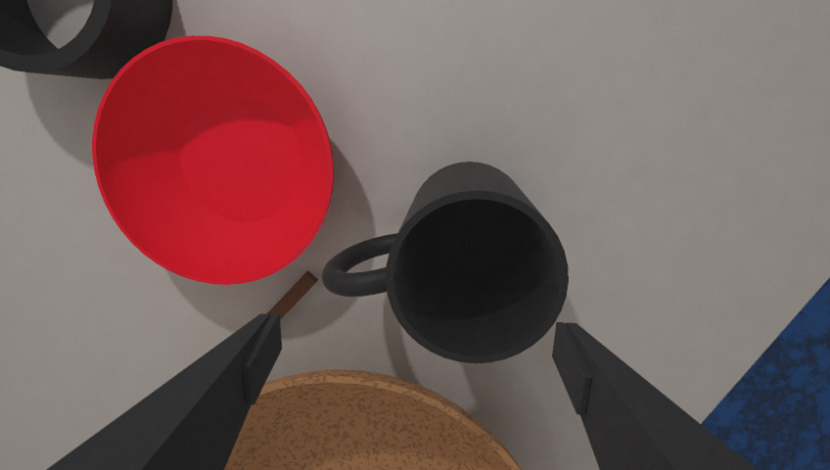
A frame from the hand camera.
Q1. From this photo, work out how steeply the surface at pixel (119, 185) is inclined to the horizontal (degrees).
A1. 68

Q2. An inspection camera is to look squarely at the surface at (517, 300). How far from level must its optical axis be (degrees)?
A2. 0

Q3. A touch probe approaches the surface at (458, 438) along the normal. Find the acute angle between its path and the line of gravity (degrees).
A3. 40

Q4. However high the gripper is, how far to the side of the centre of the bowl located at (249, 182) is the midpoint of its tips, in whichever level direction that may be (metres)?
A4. 0.12

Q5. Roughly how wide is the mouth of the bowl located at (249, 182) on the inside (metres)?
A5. 0.12

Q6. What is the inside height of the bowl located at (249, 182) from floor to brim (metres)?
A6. 0.04

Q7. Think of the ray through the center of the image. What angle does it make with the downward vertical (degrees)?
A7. 15

